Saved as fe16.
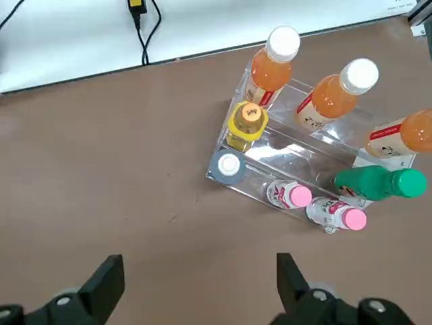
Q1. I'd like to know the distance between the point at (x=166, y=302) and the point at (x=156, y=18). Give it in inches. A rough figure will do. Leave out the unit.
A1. 30

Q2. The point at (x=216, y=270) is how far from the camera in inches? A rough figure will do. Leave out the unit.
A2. 26

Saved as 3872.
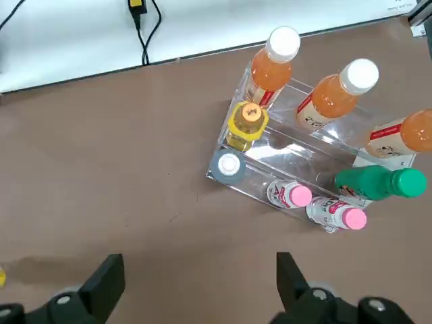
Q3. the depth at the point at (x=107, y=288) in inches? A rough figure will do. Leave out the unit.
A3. 5

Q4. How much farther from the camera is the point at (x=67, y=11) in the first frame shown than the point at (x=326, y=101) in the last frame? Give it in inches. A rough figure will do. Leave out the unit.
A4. 14

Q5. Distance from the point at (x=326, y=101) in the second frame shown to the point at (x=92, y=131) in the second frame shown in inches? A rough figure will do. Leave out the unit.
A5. 23

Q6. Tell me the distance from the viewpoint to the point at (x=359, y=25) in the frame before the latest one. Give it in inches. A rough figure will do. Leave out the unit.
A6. 28

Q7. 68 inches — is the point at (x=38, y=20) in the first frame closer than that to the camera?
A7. Yes.

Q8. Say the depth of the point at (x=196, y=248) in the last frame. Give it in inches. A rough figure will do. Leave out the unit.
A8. 27

